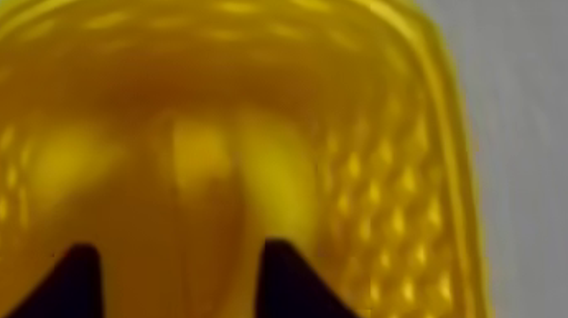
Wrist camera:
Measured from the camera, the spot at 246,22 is 0.25 meters away.
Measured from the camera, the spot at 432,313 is 0.23 meters away.
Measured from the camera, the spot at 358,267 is 0.28 meters away.
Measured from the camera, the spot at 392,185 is 0.25 meters away.
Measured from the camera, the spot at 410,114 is 0.24 meters away.
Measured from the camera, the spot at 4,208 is 0.23 meters away.
